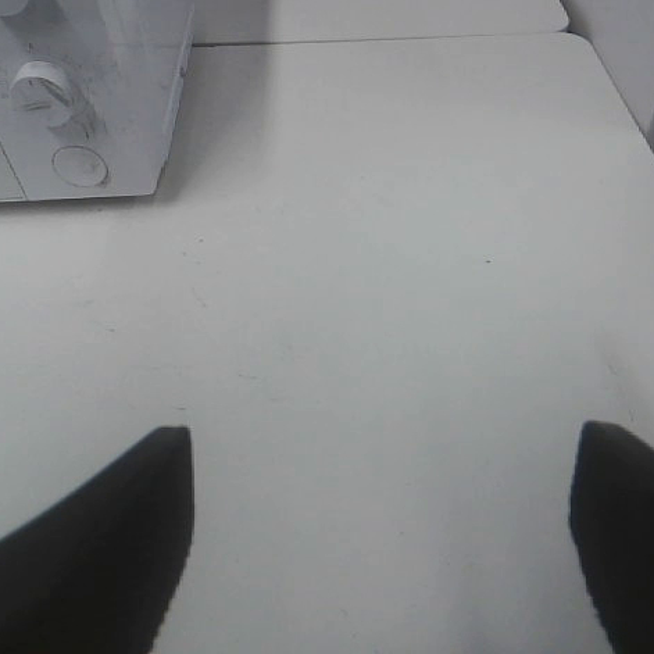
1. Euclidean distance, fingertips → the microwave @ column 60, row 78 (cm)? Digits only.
40.3
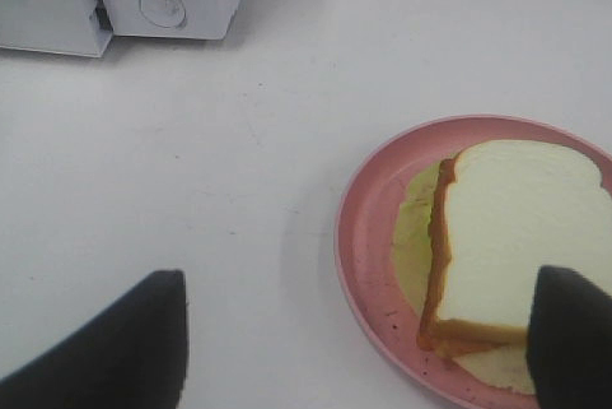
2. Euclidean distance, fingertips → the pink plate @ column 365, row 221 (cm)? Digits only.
29.9
